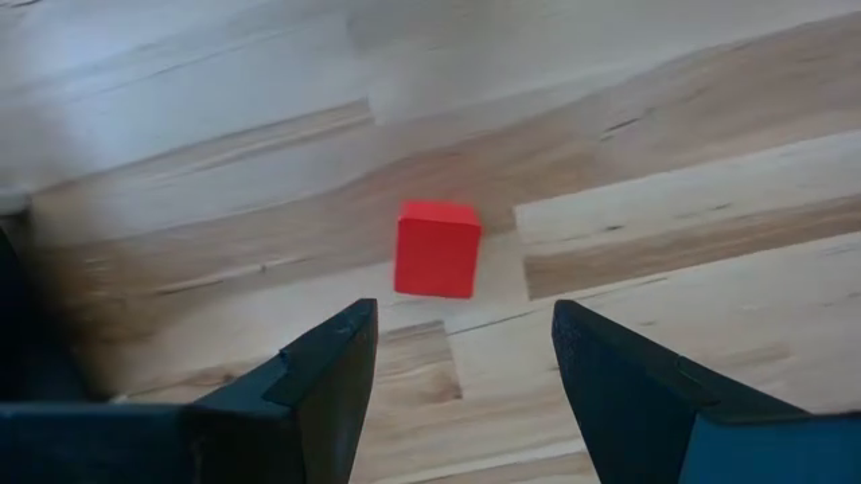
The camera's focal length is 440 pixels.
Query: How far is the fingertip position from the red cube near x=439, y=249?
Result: 5.0 centimetres
